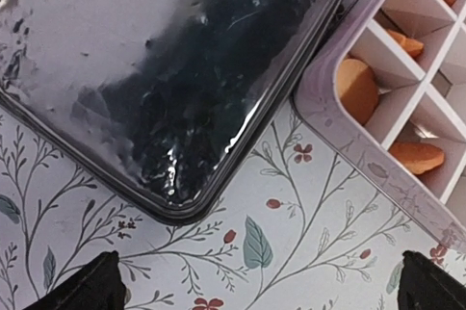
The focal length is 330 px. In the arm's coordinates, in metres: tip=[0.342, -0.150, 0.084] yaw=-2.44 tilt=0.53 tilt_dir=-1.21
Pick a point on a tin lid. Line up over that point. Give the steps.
Tin lid: at (152, 24)
Where the gripper would land: (232, 211)
Error right in the image ~ -0.044 m
Error up in the image ~ 0.103 m
Image right, in the arm's axes = (cos(yaw), sin(yaw)) = (cos(-2.44), sin(-2.44)) = (-0.764, -0.645)
Image up, in the arm's axes = (-sin(yaw), cos(yaw)) = (0.645, -0.764)
Move = error right * image right + error up * image up = -0.044 * (-0.764, -0.645) + 0.103 * (0.645, -0.764) = (0.100, -0.050) m
Goal = tip + move = (0.342, -0.150) + (0.100, -0.050) = (0.442, -0.200) m
Distance to move = sqrt(0.100**2 + (-0.050)**2) = 0.112 m
Lined up already (within 0.02 m)? 0.112 >= 0.02, so no
